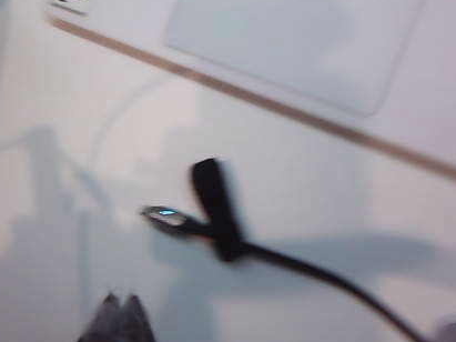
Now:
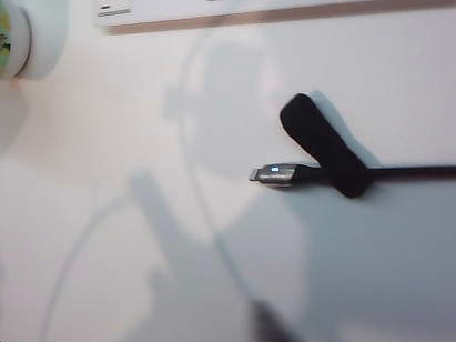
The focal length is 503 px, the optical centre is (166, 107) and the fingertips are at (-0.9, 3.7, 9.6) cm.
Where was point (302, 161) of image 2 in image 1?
[194, 214]
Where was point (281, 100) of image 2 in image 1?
[195, 155]
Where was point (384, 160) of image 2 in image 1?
[262, 240]
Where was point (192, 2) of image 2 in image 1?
[148, 38]
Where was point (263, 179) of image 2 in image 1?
[152, 217]
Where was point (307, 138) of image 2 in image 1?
[208, 197]
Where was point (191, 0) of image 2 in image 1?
[148, 36]
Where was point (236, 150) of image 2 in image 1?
[137, 182]
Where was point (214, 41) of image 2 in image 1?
[154, 79]
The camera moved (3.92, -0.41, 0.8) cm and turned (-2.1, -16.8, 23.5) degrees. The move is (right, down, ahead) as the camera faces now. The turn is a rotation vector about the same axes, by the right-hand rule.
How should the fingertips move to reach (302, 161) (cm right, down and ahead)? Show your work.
Same point in image 1: (194, 214)
Lens distortion: small
Corrected for the turn = (194, 214) rotated by (2.1, 16.8, -23.5) degrees = (385, 150)
Disparity in x = 385 - 302 = 83 px
Pixels from centre = 385 - 166 = 219 px
Depth = (focal length * move right - pixels from centre * move ahead) / disparity = (503 * 3.92 - 219 * 0.8) / 83 = (1971.76 - 175.2) / 83 = 1796.56 / 83 = 21.6 cm
Right of the camera = (x - centre x) * depth / focal length = (302 - 166) * 21.6 / 503 = 5.8 cm
Down from the camera = (y - centre y) * depth / focal length = (161 - 107) * 21.6 / 503 = 2.3 cm
Offset = (right, down, depth) - fingertips = (5.8, 2.3, 21.6) - (-0.9, 3.7, 9.6) = (6.7, -1.4, 12.0) cm
Is that point where the fingertips would close? no
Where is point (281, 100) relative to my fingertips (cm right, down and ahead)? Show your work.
Same point in image 1: (195, 155)
Lens distortion: small
Corrected for the turn = (195, 155) rotated by (2.1, 16.8, -23.5) degrees = (360, 92)
Disparity in x = 360 - 281 = 79 px
Pixels from centre = 360 - 166 = 194 px
Depth = (focal length * move right - pixels from centre * move ahead) / disparity = (503 * 3.92 - 194 * 0.8) / 79 = (1971.76 - 155.2) / 79 = 1816.56 / 79 = 23.0 cm
Right of the camera = (x - centre x) * depth / focal length = (281 - 166) * 23.0 / 503 = 5.3 cm
Down from the camera = (y - centre y) * depth / focal length = (100 - 107) * 23.0 / 503 = -0.3 cm
Offset = (right, down, depth) - fingertips = (5.3, -0.3, 23.0) - (-0.9, 3.7, 9.6) = (6.2, -4.0, 13.4) cm
Is that point where the fingertips would close? no
